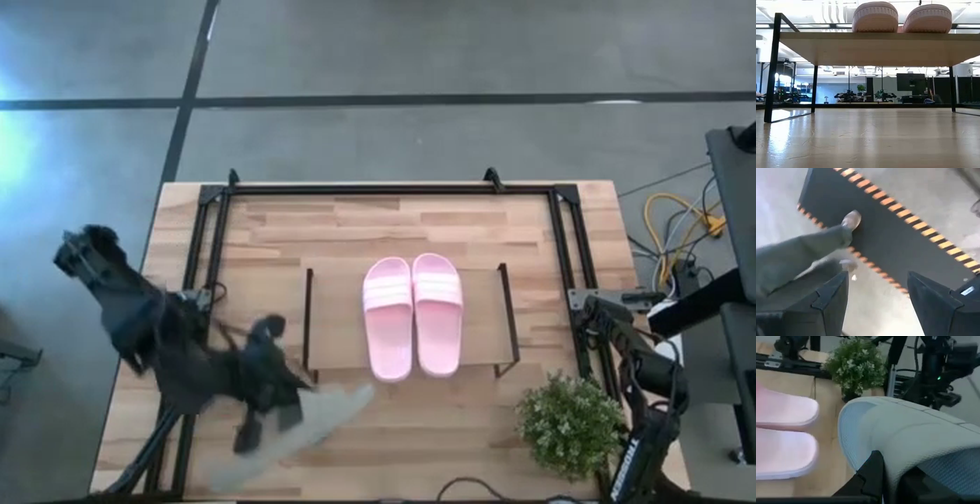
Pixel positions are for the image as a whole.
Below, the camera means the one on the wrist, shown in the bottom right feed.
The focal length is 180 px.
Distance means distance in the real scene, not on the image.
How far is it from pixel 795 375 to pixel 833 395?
16.5cm

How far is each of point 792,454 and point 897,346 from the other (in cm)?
47.6

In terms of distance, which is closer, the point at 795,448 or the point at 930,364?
the point at 795,448

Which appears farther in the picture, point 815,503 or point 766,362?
point 766,362

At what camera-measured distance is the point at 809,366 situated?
2.247 feet

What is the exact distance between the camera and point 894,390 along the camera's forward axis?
72.4cm

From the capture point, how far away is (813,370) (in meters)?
0.686

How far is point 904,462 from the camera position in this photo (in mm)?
78

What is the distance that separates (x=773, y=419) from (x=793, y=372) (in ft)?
1.275

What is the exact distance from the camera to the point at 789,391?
24.57 inches

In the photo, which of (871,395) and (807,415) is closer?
(807,415)

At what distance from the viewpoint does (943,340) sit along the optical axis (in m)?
0.452

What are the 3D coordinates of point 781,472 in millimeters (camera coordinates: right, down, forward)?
(-137, 83, 284)

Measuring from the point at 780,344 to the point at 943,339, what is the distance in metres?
0.502

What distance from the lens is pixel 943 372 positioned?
19.61 inches

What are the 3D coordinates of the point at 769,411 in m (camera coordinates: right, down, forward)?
(-0.189, -0.016, 0.351)

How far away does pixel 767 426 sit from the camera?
1.095 feet
